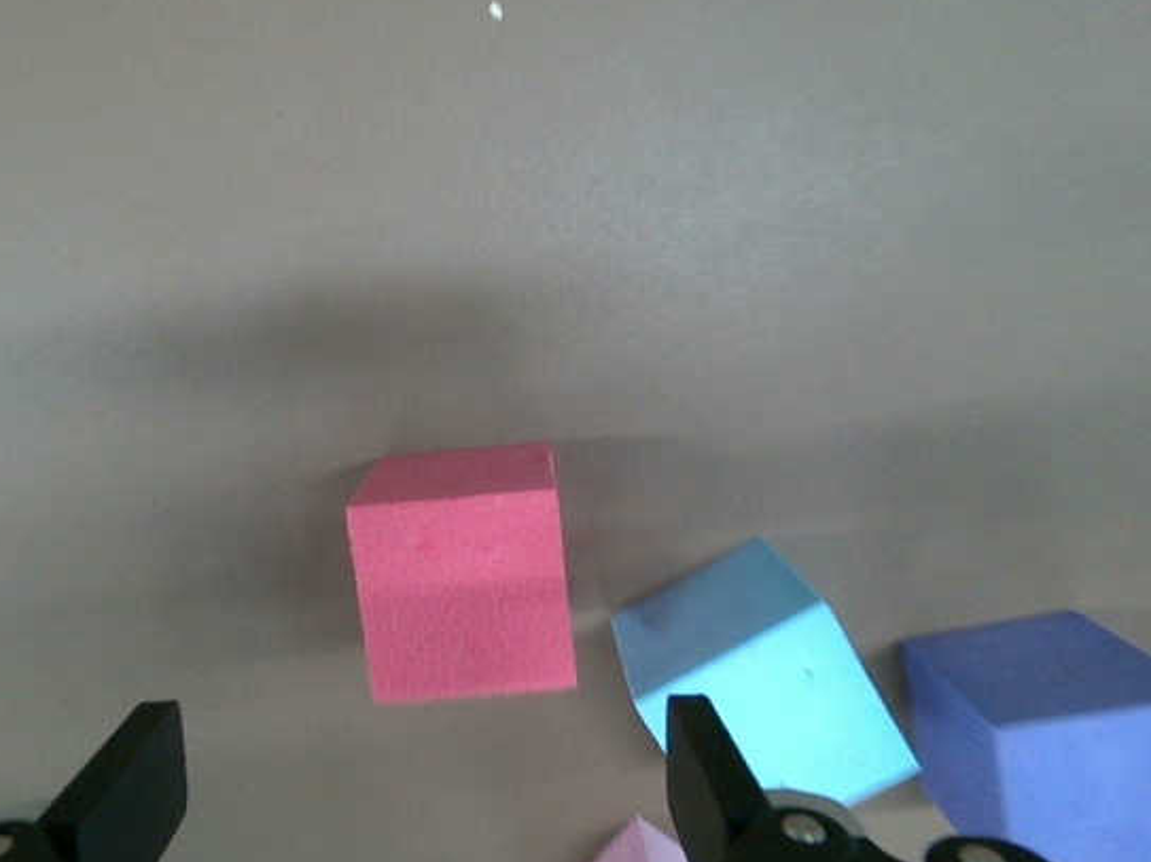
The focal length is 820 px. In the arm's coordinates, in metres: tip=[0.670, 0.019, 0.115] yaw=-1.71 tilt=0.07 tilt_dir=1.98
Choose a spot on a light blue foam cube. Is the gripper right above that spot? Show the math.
Light blue foam cube: pixel (740, 634)
Going straight down, the gripper lands at: (454, 590)
Error right in the image ≈ 0.082 m
Error up in the image ≈ -0.016 m
Image right, in the arm's axes = (cos(yaw), sin(yaw)) = (cos(-1.71), sin(-1.71)) = (-0.139, -0.990)
Image up, in the arm's axes = (-sin(yaw), cos(yaw)) = (0.990, -0.139)
Move = error right × image right + error up × image up = 0.082 × (-0.139, -0.990) + (-0.016) × (0.990, -0.139) = (-0.027, -0.079) m
Target = tip + move = (0.670, 0.019) + (-0.027, -0.079) = (0.643, -0.060) m
Length of the move = √((-0.027)² + (-0.079)²) = 0.083 m
Lined up (within 0.02 m)? 0.083 ≥ 0.02, so no
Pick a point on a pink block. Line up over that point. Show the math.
Pink block: pixel (454, 532)
Going straight down, the gripper lands at: (454, 590)
Error right in the image ≈ 0.001 m
Error up in the image ≈ 0.017 m
Image right, in the arm's axes = (cos(yaw), sin(yaw)) = (cos(-1.71), sin(-1.71)) = (-0.139, -0.990)
Image up, in the arm's axes = (-sin(yaw), cos(yaw)) = (0.990, -0.139)
Move = error right × image right + error up × image up = 0.001 × (-0.139, -0.990) + 0.017 × (0.990, -0.139) = (0.017, -0.003) m
Target = tip + move = (0.670, 0.019) + (0.017, -0.003) = (0.687, 0.016) m
Length of the move = √(0.017² + (-0.003)²) = 0.017 m
Lined up already (within 0.02 m)? 0.017 < 0.02, so yes
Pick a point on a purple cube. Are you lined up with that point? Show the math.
Purple cube: pixel (1033, 708)
Going straight down, the gripper lands at: (454, 590)
Error right in the image ≈ 0.167 m
Error up in the image ≈ -0.037 m
Image right, in the arm's axes = (cos(yaw), sin(yaw)) = (cos(-1.71), sin(-1.71)) = (-0.139, -0.990)
Image up, in the arm's axes = (-sin(yaw), cos(yaw)) = (0.990, -0.139)
Move = error right × image right + error up × image up = 0.167 × (-0.139, -0.990) + (-0.037) × (0.990, -0.139) = (-0.060, -0.160) m
Target = tip + move = (0.670, 0.019) + (-0.060, -0.160) = (0.610, -0.141) m
Length of the move = √((-0.060)² + (-0.160)²) = 0.171 m
Lined up (within 0.02 m)? 0.171 ≥ 0.02, so no
